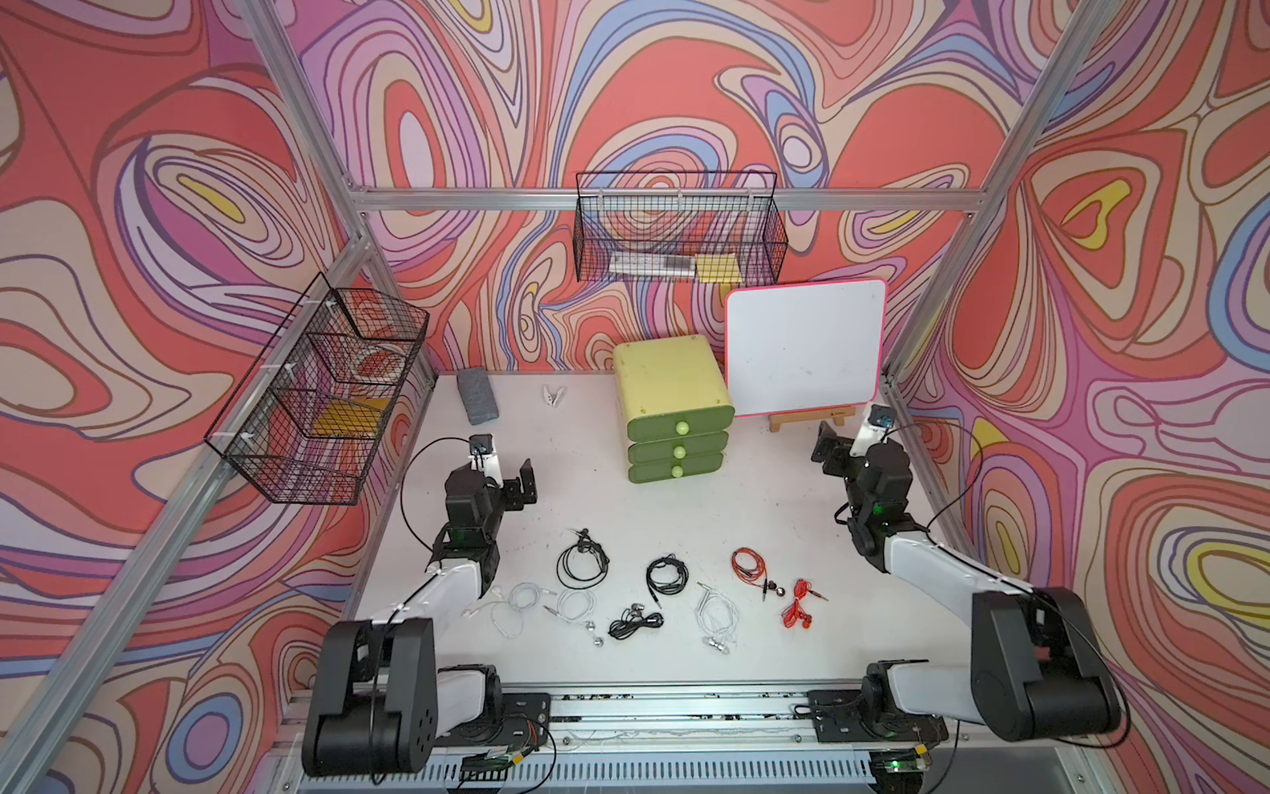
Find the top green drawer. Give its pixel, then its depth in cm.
(721, 419), 87.5 cm
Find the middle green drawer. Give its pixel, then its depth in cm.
(706, 444), 93.4 cm
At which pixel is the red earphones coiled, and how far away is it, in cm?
(750, 567), 90.9 cm
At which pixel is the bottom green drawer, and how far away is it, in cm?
(694, 466), 100.5 cm
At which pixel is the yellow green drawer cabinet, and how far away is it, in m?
(677, 409), 0.862 m
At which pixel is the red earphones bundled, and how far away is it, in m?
(794, 615), 0.832 m
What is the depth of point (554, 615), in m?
0.848
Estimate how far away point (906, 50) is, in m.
0.753
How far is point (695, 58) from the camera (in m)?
0.770
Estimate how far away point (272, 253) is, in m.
0.741
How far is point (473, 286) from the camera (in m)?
1.074
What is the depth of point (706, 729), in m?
0.744
